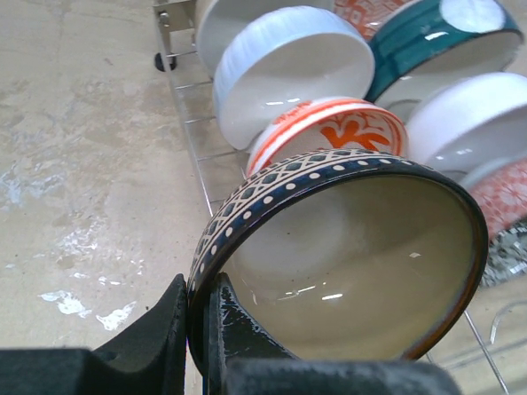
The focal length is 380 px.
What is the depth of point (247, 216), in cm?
11.0
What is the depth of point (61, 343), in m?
0.283
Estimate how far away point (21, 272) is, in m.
0.302
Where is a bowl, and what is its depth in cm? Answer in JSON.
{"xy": [298, 57], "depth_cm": 24.7}
